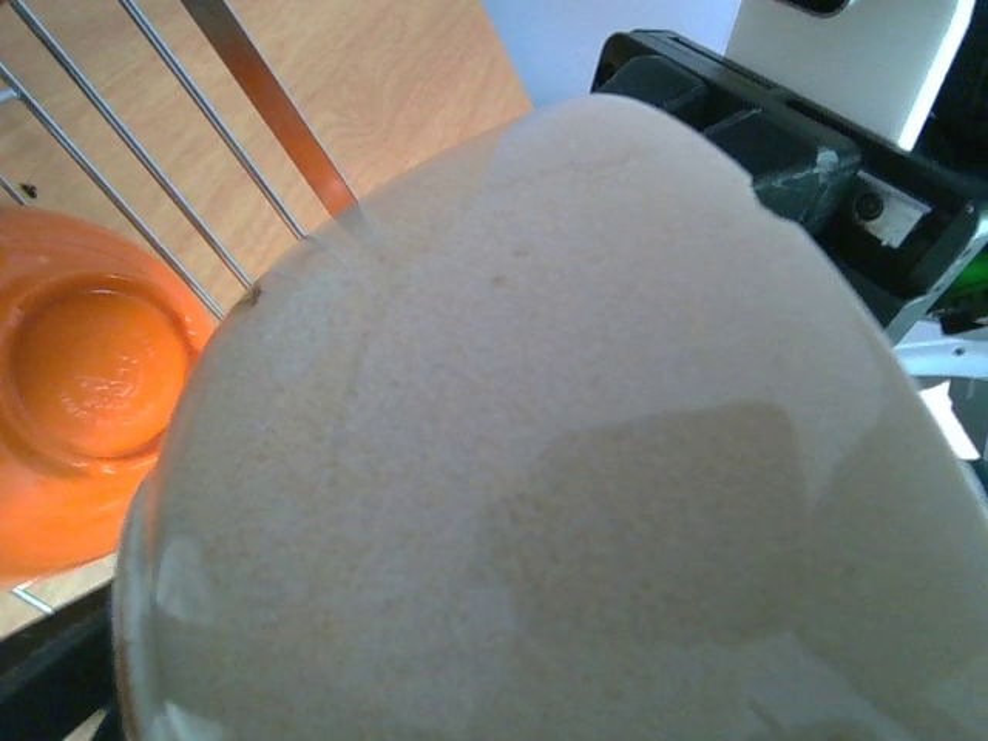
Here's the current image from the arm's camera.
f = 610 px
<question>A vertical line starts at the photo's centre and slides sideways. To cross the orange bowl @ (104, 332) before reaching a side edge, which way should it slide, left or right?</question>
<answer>left</answer>
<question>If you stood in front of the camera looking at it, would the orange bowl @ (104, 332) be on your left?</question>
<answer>no</answer>
